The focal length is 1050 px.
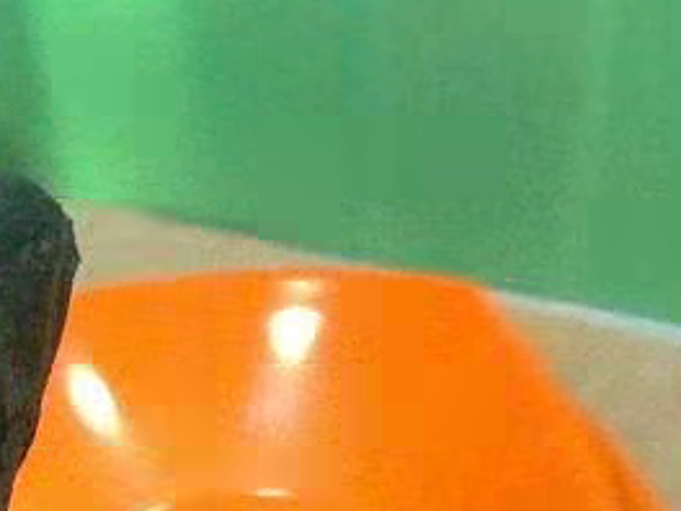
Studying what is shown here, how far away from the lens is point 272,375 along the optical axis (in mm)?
309

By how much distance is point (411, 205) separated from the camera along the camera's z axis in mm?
420

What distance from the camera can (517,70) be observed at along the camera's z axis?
371 millimetres

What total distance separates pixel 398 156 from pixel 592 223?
79mm

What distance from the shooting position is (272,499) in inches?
12.01

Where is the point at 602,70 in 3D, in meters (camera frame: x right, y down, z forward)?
(0.091, -0.064, 0.358)

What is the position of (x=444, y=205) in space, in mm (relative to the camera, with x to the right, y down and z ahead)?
(41, -20, 413)

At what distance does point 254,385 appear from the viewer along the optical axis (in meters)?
0.309

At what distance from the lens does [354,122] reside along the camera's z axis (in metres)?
0.412

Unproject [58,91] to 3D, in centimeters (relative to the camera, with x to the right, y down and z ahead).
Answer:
(-12.9, -7.5, 47.3)

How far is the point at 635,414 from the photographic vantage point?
347 millimetres

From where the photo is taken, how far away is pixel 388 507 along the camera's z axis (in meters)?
0.291

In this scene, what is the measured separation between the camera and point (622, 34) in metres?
0.348
